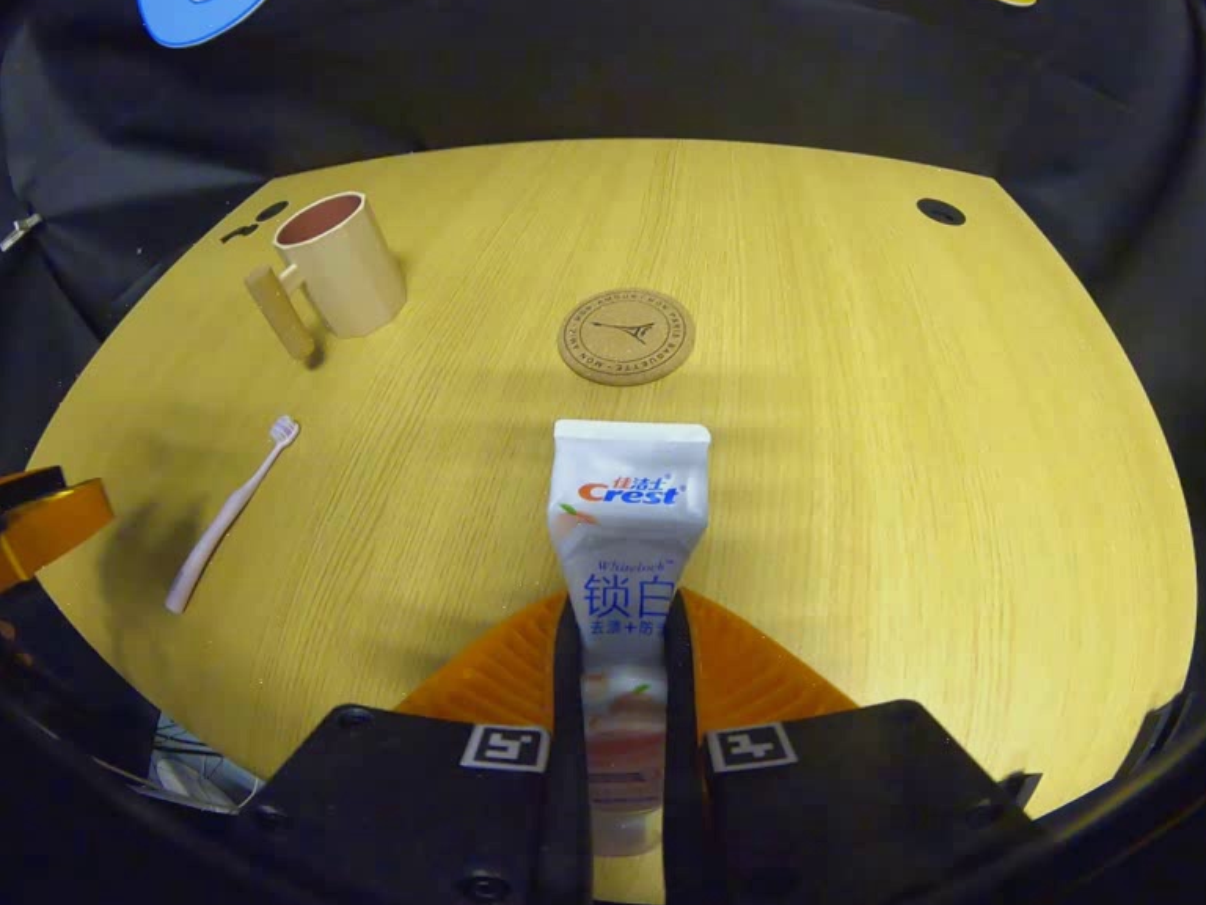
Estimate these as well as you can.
Operator: How wide is the coaster at pixel (627, 338) from the gripper's point of view in metres? Digits only.
Robot: 0.092
Operator: Is it the toothpaste at pixel (628, 506) or the coaster at pixel (627, 338) that's farther from the camera?
Robot: coaster
Operator: If you stretched a string from the toothpaste at pixel (628, 506) straight to the desk at pixel (931, 459), how long would it be in metres? Digits only.
Robot: 0.240
Operator: If I'm looking through this camera, how far away is the desk at pixel (931, 459) in metres? Digits only.
Robot: 0.259
